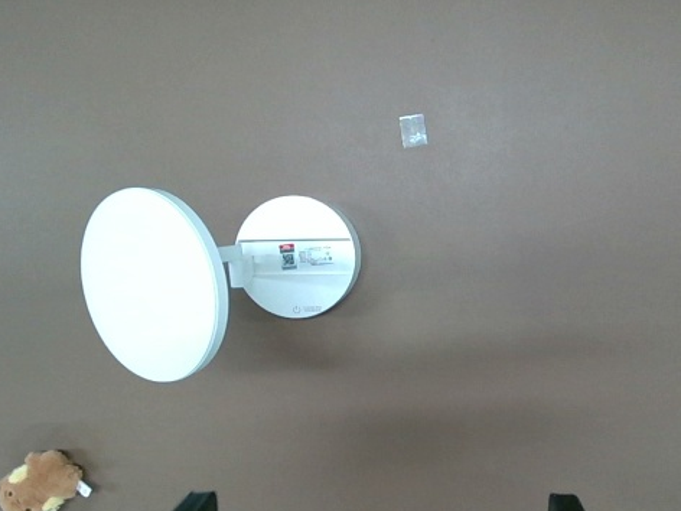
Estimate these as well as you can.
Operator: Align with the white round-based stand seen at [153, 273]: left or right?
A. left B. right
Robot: A. left
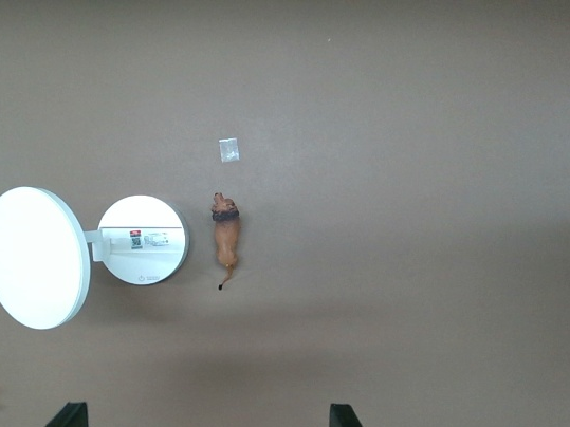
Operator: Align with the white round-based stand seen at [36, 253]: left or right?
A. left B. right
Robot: A. left
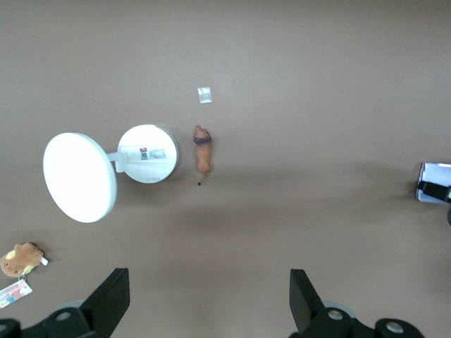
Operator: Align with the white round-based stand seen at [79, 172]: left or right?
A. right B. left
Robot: B. left
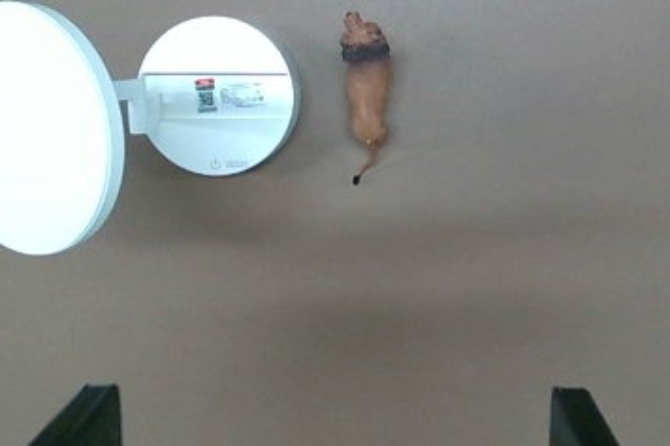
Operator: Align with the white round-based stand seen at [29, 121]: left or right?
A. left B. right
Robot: A. left
